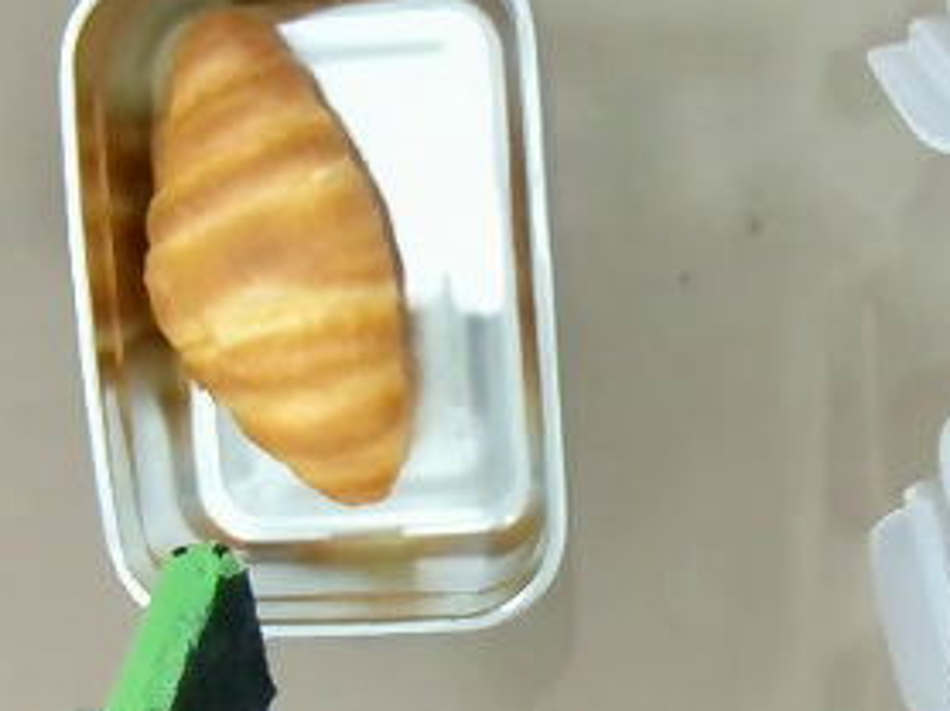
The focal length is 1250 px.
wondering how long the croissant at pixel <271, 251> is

13.4 cm.

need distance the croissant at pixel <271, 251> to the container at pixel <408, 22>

8.5 cm.

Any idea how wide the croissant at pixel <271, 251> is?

7.1 cm.

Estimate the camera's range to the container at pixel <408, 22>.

36.3 cm.

